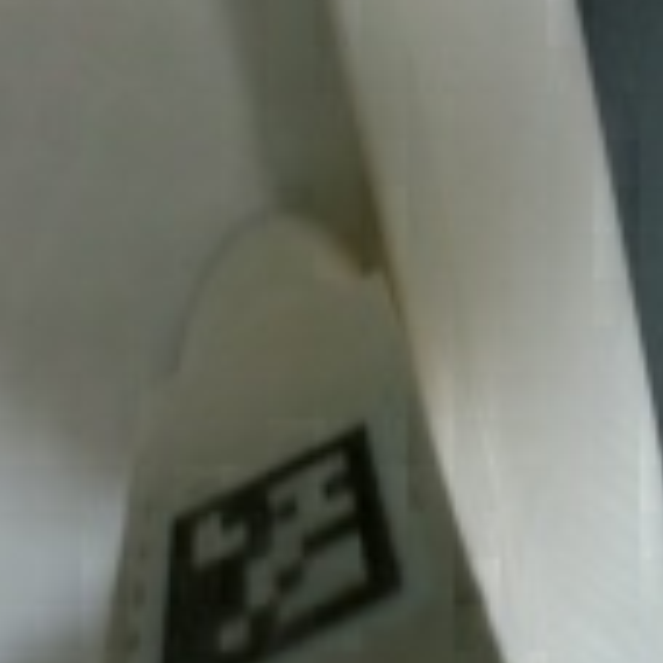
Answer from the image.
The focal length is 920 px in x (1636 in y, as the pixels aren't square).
(1) what's the gap in depth from the point at <572, 189> to the point at <72, 601>
a: 43 millimeters
b: 30 millimeters
Solution: b
(2) Looking at this photo, would you say the point at <491, 287> is nearer to the camera than the point at <223, 241>?
a: Yes
b: No
Solution: a
(3) For this image, determine the depth of the point at <380, 125>.
a: 186 millimeters
b: 113 millimeters
Solution: b
